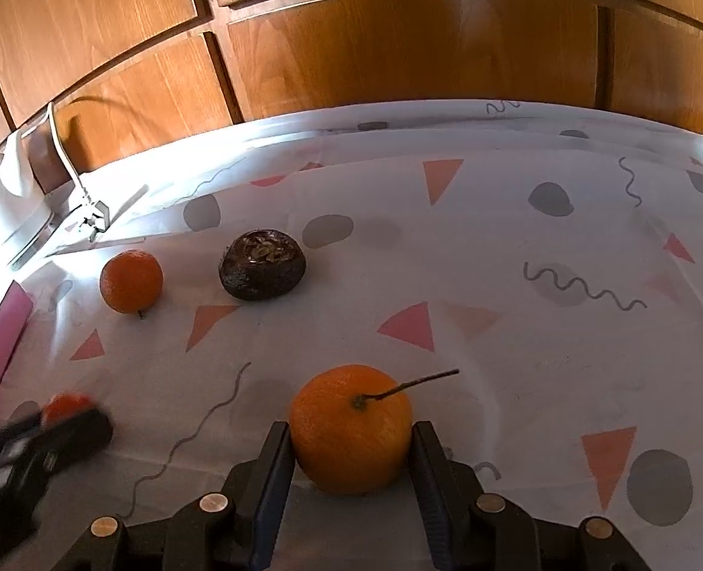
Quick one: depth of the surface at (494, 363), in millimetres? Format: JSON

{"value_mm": 136}

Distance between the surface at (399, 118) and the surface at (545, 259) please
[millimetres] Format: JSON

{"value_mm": 217}

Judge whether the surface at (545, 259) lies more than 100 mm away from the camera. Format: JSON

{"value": true}

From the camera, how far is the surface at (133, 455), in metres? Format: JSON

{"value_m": 0.125}

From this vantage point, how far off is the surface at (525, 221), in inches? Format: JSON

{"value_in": 7.8}

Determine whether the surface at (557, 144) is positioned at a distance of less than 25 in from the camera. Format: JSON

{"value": true}

